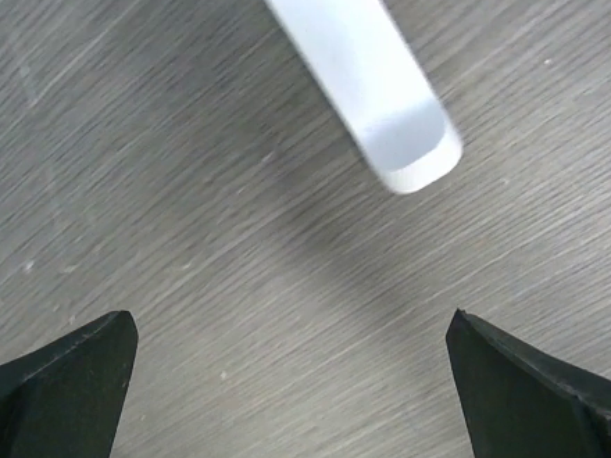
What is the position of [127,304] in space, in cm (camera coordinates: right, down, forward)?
(-7.7, 3.3, 23.2)

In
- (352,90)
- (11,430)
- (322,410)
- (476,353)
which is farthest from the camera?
(322,410)

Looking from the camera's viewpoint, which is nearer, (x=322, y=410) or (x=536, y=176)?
(x=536, y=176)

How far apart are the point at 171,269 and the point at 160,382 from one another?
0.186 ft

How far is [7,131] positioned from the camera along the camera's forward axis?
21.3 centimetres

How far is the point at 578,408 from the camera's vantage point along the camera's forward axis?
8.1cm

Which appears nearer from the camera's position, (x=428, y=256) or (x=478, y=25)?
(x=478, y=25)

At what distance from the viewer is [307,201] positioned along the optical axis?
21.1cm

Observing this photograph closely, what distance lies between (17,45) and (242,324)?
0.137m

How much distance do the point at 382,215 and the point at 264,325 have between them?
0.224 ft

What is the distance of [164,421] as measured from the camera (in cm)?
25.0

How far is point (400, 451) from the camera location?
0.799ft

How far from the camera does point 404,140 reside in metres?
0.186

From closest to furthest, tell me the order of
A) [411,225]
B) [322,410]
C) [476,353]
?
[476,353], [411,225], [322,410]

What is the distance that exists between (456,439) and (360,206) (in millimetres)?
116

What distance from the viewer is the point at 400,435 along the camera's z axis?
0.790 ft

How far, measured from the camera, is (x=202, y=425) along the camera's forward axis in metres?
0.248

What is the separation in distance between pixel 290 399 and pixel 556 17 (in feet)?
0.591

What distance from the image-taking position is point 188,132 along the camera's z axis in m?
0.207

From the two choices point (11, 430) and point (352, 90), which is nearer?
point (11, 430)

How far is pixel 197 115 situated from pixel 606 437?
0.170 meters

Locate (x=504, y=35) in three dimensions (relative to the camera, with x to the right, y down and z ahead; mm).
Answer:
(67, -65, 188)

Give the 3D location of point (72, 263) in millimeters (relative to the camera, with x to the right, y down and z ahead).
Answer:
(-98, 14, 228)
